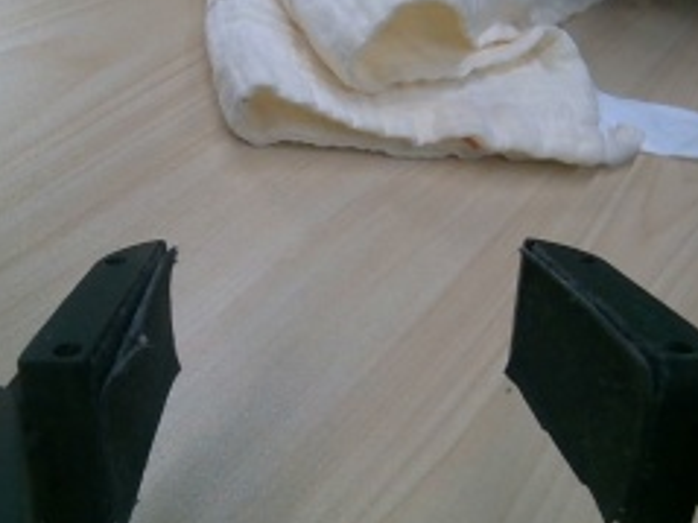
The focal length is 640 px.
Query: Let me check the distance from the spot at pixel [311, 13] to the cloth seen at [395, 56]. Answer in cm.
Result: 3.3 centimetres
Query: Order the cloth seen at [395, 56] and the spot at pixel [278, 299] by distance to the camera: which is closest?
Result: the spot at pixel [278, 299]
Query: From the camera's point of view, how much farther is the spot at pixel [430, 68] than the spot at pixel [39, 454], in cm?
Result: 16.2 centimetres
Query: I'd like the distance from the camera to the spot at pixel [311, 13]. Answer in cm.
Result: 21.5 centimetres
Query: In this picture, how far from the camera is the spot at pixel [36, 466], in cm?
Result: 6.6 centimetres
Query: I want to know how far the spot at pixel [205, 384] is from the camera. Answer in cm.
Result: 15.6 centimetres
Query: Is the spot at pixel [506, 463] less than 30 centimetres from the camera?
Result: yes
